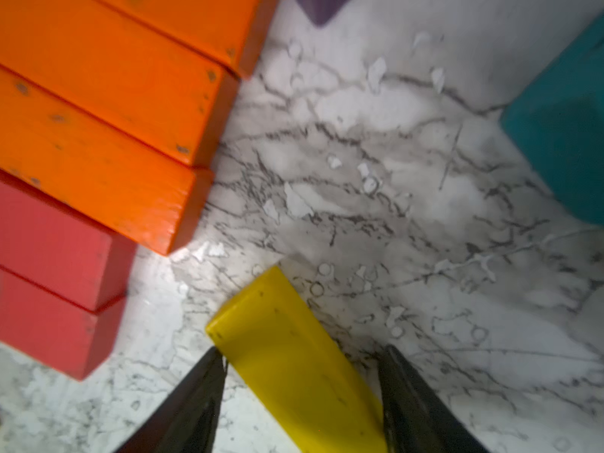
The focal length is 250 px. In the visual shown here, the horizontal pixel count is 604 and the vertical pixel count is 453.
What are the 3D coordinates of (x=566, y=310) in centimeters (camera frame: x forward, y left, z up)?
(8.8, -9.1, -2.7)

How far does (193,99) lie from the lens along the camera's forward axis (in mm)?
73

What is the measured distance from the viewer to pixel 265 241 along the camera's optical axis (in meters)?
0.10

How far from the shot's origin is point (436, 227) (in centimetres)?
8.7

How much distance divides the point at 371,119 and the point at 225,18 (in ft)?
0.16

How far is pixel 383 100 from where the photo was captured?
0.266ft

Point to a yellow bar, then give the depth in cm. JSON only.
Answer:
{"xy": [294, 361], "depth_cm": 8.6}

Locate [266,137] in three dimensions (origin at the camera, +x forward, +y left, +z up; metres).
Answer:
(0.087, 0.012, 0.029)

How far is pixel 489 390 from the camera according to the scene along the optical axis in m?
0.10

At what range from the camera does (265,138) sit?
87 millimetres

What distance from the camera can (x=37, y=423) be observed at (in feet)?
0.41

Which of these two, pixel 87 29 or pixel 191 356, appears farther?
pixel 191 356

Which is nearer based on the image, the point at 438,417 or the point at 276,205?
the point at 438,417

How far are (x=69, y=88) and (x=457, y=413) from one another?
17.0 cm

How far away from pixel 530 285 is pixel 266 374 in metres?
0.10

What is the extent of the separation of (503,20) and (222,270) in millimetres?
119

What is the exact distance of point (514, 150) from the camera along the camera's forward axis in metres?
0.08

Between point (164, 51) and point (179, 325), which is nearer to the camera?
point (164, 51)
